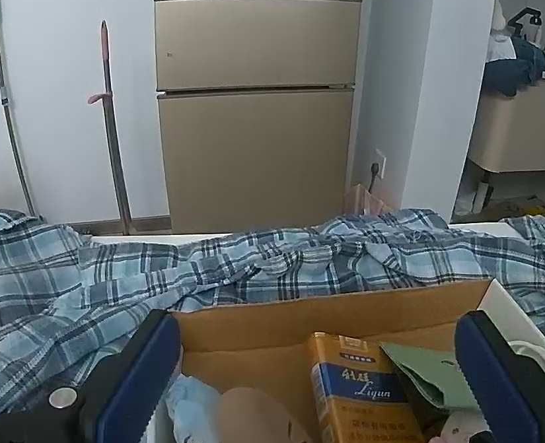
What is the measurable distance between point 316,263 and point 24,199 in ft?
5.390

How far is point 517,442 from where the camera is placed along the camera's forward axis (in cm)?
6.5

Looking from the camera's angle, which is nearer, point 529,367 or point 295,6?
point 529,367

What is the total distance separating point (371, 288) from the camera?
0.336 meters

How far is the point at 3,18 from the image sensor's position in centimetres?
114.8

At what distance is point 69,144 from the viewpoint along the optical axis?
146.3cm

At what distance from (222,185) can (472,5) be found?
0.950m

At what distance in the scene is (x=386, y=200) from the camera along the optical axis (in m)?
1.494

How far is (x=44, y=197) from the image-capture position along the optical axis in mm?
1560

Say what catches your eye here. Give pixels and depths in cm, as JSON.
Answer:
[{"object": "blue plaid shirt", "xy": [8, 286], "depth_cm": 27.9}, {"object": "tall beige refrigerator", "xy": [259, 43], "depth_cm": 94.3}, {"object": "open brown cardboard box", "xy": [252, 319], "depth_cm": 25.9}]

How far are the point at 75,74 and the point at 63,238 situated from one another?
4.084ft

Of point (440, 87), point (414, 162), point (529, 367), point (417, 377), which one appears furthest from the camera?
point (414, 162)

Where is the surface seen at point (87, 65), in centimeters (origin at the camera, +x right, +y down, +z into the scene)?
(-70.3, -56.4, 132.1)

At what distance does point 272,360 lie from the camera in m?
0.263

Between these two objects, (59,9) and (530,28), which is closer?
(59,9)

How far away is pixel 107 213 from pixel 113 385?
171.2 centimetres

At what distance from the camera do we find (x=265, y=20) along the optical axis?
0.912 metres

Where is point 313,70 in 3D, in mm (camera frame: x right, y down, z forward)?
(101, -392, 999)
